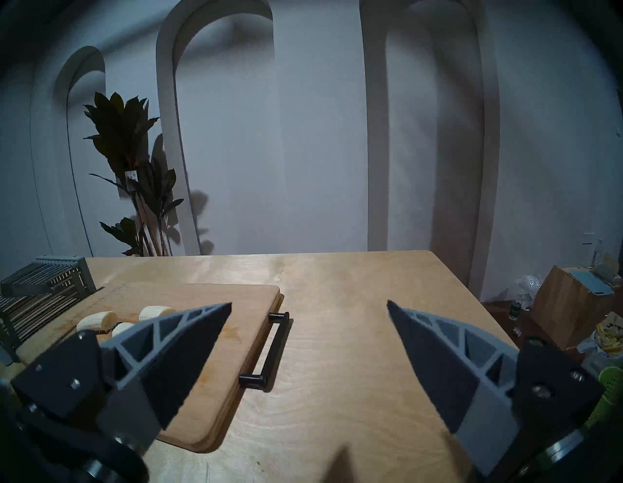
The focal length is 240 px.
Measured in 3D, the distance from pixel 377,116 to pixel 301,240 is 94 cm.
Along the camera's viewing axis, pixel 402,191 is 156 cm out.
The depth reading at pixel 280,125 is 151 cm.
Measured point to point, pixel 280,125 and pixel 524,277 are 192 cm apart.
